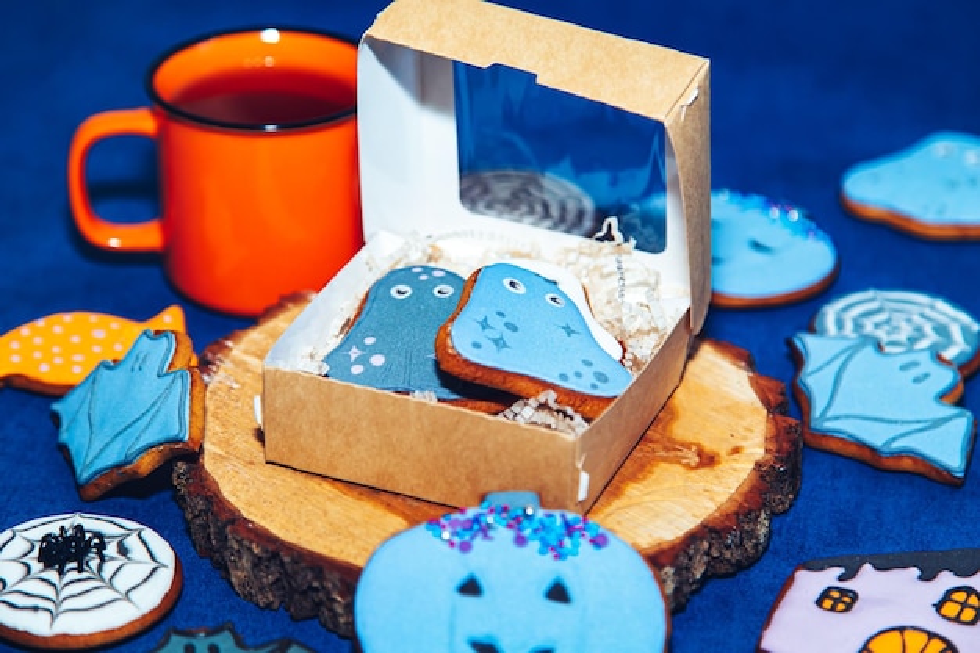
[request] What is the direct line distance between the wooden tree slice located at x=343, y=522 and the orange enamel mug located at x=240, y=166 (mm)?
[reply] 171 millimetres
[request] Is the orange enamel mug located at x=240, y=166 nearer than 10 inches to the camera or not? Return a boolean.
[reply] False
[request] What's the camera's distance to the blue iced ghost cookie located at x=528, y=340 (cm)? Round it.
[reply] 74 centimetres
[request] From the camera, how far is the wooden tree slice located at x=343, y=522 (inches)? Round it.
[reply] 29 inches
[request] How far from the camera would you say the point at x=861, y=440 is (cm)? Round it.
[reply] 81 centimetres
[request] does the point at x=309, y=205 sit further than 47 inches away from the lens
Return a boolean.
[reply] False
